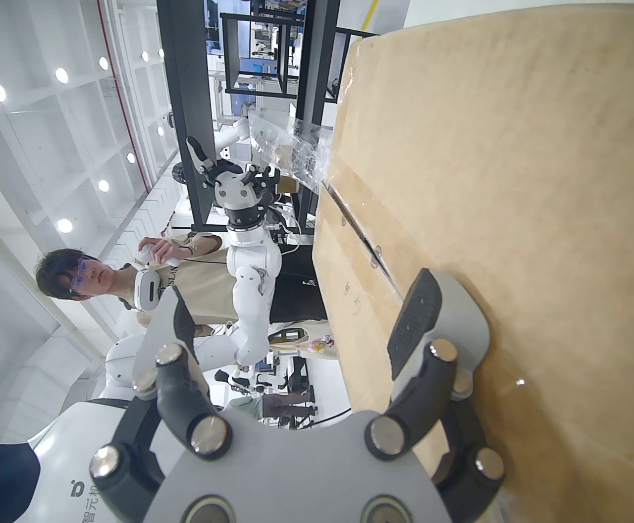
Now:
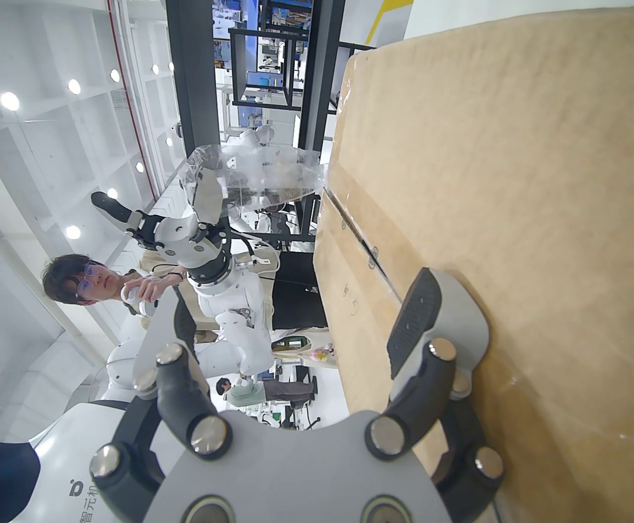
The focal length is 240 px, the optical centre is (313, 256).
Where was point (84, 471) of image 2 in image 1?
[84, 471]
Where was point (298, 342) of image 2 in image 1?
[295, 334]
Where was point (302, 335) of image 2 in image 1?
[299, 326]
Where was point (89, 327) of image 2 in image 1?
[85, 321]
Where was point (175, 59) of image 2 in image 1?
[165, 45]
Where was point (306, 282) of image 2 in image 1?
[303, 273]
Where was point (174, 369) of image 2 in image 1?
on the gripper
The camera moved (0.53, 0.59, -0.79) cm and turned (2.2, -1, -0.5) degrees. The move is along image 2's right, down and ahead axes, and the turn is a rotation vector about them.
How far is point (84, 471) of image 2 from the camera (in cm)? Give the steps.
Same point in image 1: (84, 471)
Lens distortion: too large to triangulate
Depth ≈ 29.4 cm
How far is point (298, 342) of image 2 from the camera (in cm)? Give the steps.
Same point in image 1: (295, 334)
Lens distortion: small
Without the rotation = (295, 334) rotated by (-2.2, 1, 0.5) degrees = (298, 344)
Disparity in y = 344 − 342 = 2 px, too small to triangulate
Depth ≈ 126.9 cm
